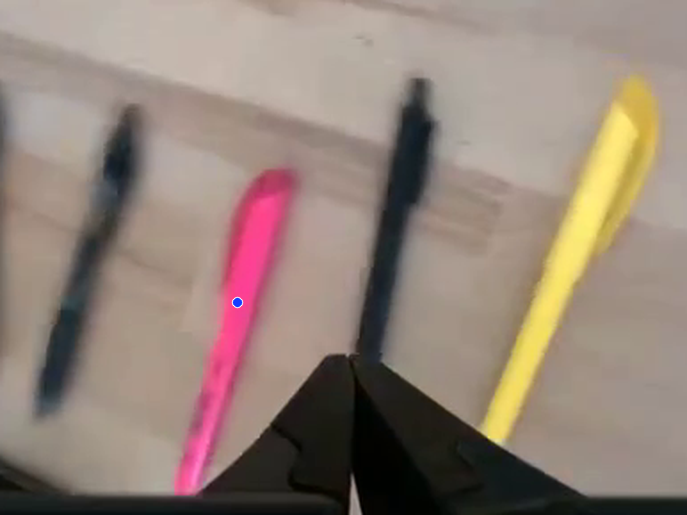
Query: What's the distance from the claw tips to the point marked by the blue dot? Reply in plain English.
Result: Something like 11.3 cm.
